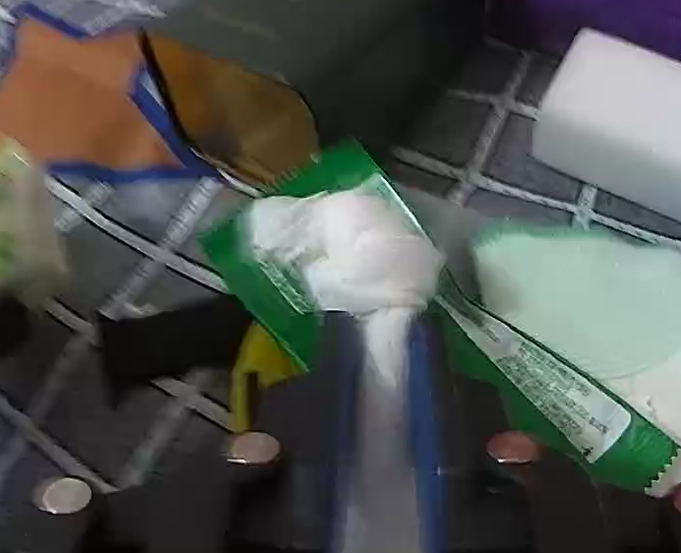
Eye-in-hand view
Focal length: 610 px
Please tell me the depth of the green wipes packet near column 527, row 354 as seen from the camera. Roughly is fine. Answer in a sentence.
Answer:
The camera is separated from the green wipes packet near column 527, row 354 by 5 inches.
Please tell me the depth of the white knotted bag near column 370, row 246 as seen from the camera. Roughly is fine. Answer in a sentence.
Answer:
The camera is separated from the white knotted bag near column 370, row 246 by 5 inches.
Please tell me the depth of the spot at pixel column 678, row 476 as seen from the camera. Roughly is fine. Answer in a sentence.
Answer:
The camera is separated from the spot at pixel column 678, row 476 by 4 inches.
Please tell me the depth of the spot at pixel column 55, row 33 as seen from the camera. Roughly is fine. Answer in a sentence.
Answer:
The camera is separated from the spot at pixel column 55, row 33 by 11 inches.
Please tell me the depth of the spot at pixel column 616, row 400 as seen from the camera. Roughly is fine. Answer in a sentence.
Answer:
The camera is separated from the spot at pixel column 616, row 400 by 5 inches.
